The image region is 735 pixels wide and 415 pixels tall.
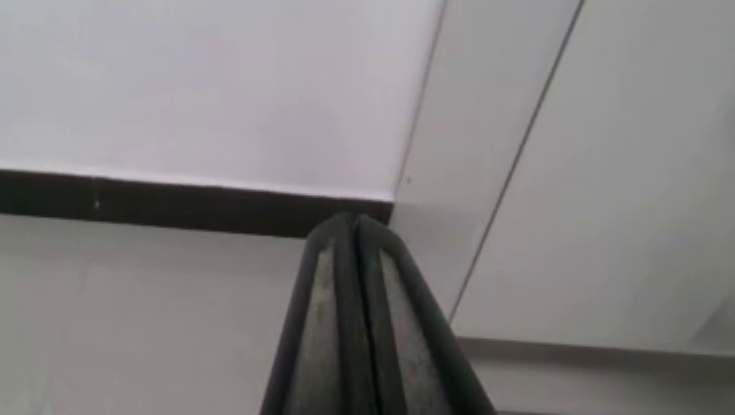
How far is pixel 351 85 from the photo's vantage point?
62.6cm

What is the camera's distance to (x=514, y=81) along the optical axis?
40.8cm

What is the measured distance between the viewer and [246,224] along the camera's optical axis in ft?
2.313

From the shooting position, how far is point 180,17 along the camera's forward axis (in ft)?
1.866

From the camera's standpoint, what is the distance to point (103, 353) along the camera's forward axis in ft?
1.883

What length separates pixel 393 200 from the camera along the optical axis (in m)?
0.712

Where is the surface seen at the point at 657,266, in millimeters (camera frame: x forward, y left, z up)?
(498, -208, -44)

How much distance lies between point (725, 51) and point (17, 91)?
21.91 inches

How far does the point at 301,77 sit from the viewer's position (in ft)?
2.022

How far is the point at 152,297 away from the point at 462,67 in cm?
36.0

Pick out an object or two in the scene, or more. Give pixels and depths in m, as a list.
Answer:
- cabinet door (705, 97): 0.403 m

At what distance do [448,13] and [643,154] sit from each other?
0.215 m

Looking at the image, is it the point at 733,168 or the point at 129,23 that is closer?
the point at 733,168

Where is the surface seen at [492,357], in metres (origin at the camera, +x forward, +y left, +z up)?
(0.643, -0.118, -0.146)

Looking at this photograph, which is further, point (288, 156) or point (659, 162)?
point (288, 156)

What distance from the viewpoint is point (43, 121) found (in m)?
0.612

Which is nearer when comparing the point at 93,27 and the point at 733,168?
the point at 733,168

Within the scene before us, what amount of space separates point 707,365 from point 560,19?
48.9 centimetres
